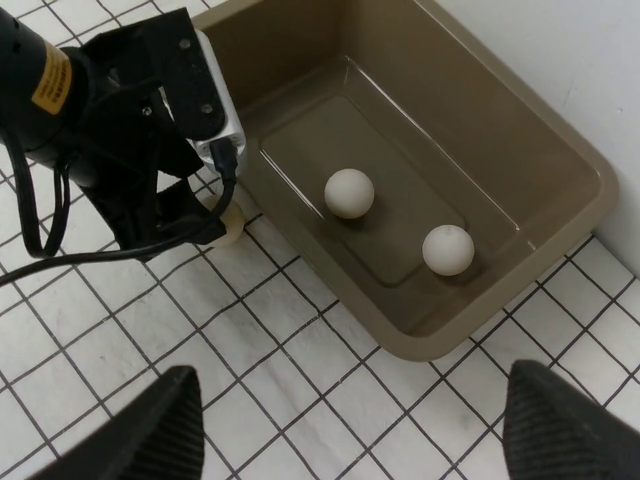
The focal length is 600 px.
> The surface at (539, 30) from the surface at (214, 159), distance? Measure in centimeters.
29.4 cm
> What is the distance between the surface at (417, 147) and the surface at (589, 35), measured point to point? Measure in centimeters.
16.6 cm
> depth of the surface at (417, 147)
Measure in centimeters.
54.3 cm
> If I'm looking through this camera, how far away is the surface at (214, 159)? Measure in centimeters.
30.8 cm
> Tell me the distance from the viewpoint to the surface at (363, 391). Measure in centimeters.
43.8 cm
